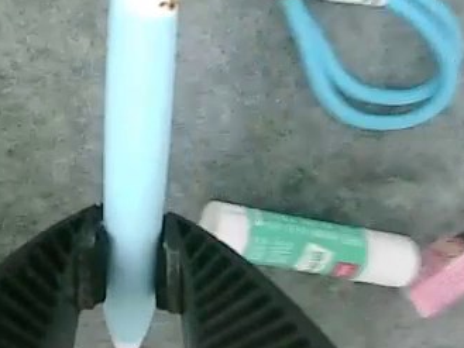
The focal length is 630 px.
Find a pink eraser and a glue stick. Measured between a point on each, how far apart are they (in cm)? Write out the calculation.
Pink eraser: pixel (459, 262), depth ≈ 24.7 cm
Glue stick: pixel (270, 238), depth ≈ 22.1 cm
Offset in the image plane ≈ 7.8 cm
Depth offset = 24.7 - 22.1 = 2.6 cm
Straight-line distance = sqrt(offset in the image plane^2 + depth offset^2) = sqrt(7.8^2 + 2.6^2) = 8.2 cm
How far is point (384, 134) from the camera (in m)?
0.238
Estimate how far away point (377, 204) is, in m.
0.246
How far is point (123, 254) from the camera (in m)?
0.121
